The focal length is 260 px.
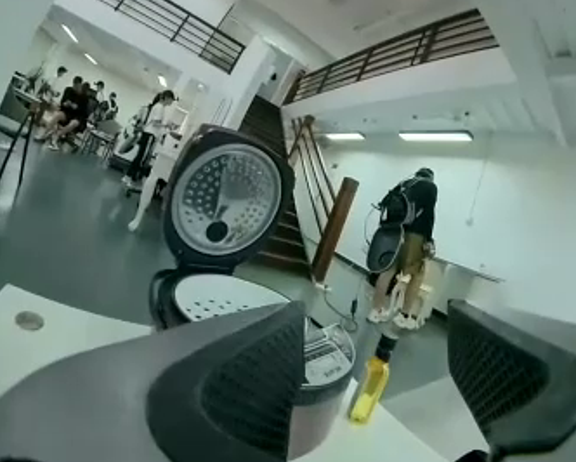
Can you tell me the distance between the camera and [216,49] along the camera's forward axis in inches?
196.10

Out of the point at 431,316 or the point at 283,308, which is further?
the point at 431,316

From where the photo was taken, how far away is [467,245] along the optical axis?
8.682 feet

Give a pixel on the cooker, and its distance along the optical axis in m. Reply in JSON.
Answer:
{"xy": [210, 301], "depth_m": 0.527}

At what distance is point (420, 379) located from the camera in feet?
4.943

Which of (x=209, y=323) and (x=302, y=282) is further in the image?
(x=302, y=282)

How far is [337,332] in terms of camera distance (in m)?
0.417

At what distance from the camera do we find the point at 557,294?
1686 mm

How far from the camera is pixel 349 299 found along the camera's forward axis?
2.850 metres

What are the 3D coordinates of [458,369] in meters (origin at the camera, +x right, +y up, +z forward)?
(0.057, -0.054, 0.079)

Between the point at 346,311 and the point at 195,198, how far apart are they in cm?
229.3

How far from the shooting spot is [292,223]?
3608 millimetres

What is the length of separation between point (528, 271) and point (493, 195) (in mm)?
1004

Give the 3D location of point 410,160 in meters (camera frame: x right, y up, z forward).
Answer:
(1.850, 1.065, 3.612)

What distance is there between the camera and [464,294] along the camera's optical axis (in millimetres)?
2471

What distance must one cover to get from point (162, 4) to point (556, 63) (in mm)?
6668

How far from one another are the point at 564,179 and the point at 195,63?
6638mm

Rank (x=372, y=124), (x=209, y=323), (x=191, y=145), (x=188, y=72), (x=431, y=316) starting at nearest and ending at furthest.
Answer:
(x=209, y=323), (x=191, y=145), (x=431, y=316), (x=372, y=124), (x=188, y=72)
